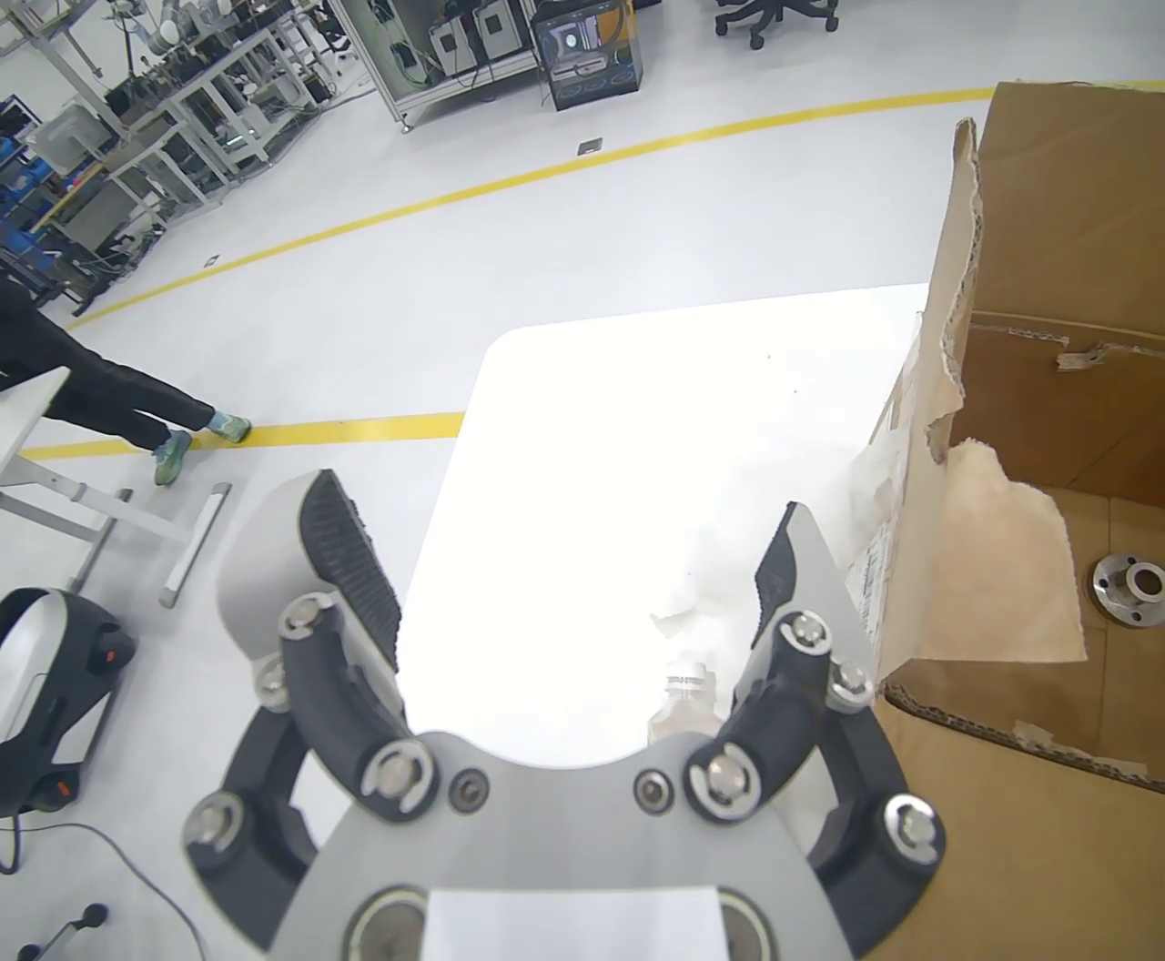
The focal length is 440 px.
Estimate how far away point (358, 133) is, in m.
3.128
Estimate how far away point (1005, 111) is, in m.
0.169
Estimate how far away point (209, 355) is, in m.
2.150
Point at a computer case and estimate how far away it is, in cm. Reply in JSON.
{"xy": [582, 41], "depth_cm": 206.2}
